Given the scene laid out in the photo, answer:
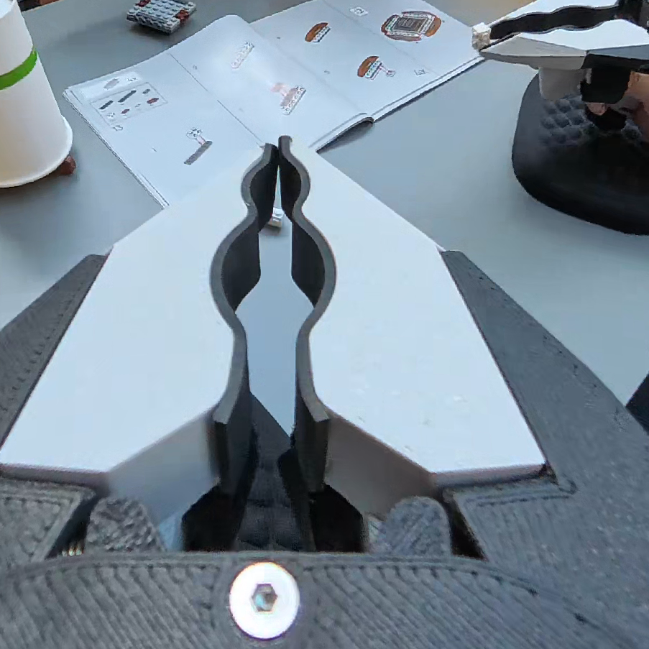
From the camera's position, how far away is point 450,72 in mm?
515

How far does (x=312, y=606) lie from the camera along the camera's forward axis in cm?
5.7

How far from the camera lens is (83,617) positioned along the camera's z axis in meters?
0.055

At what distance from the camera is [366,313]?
0.086 meters

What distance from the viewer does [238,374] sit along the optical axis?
7.8cm

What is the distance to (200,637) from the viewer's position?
5.4cm

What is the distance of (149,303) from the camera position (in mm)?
86

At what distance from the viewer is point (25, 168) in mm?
358
